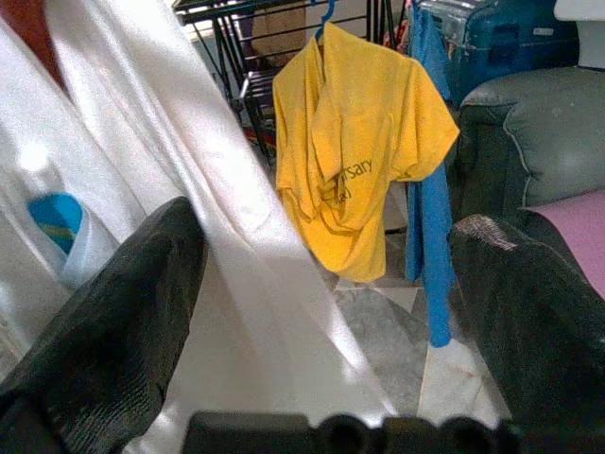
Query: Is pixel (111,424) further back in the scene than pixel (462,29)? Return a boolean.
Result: False
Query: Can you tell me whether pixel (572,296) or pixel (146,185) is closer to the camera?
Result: pixel (572,296)
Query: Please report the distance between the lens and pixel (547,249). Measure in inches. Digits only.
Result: 3.0
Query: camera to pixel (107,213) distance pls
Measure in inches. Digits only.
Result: 3.7
